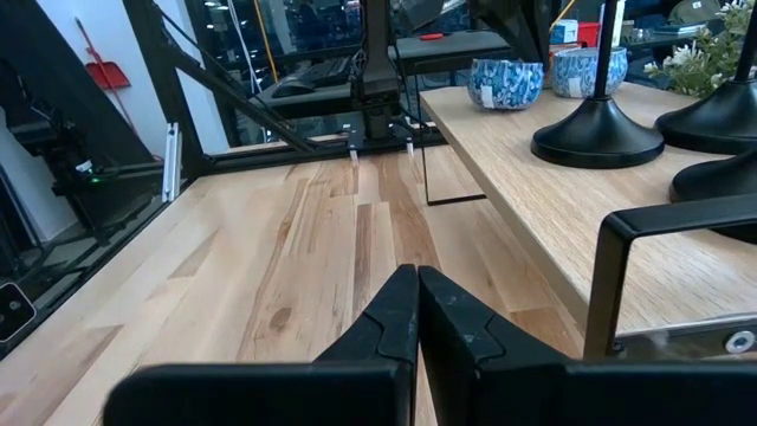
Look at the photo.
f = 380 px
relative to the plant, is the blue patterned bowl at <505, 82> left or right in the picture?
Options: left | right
left
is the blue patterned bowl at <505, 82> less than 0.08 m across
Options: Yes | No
Yes
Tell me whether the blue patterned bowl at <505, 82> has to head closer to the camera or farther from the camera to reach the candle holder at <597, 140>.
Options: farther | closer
closer
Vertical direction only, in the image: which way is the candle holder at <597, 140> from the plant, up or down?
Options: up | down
down
